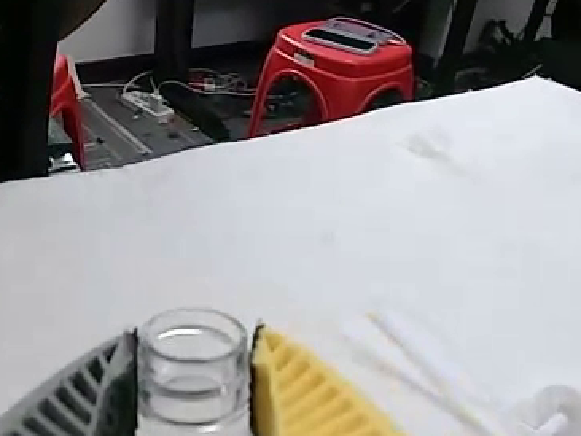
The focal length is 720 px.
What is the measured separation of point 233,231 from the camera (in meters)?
0.33

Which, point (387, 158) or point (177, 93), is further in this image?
point (177, 93)

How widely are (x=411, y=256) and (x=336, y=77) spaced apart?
1065 mm

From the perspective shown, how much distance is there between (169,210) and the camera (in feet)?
1.08

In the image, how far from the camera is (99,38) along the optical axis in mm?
1938

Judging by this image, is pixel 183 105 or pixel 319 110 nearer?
pixel 319 110

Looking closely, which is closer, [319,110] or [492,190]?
[492,190]

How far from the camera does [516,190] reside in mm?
393

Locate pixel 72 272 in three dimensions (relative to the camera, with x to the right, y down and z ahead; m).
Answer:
(-0.089, 0.023, 0.287)

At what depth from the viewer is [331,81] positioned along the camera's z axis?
4.486 feet

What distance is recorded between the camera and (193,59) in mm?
2050

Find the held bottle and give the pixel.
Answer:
(193, 379)

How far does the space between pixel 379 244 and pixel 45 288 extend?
0.15m

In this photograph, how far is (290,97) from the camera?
5.318 ft

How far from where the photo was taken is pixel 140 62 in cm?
200.8

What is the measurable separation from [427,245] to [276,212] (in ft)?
0.23

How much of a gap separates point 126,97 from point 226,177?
62.64 inches

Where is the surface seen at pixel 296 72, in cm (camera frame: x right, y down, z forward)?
(1.2, -28.5, 141.0)
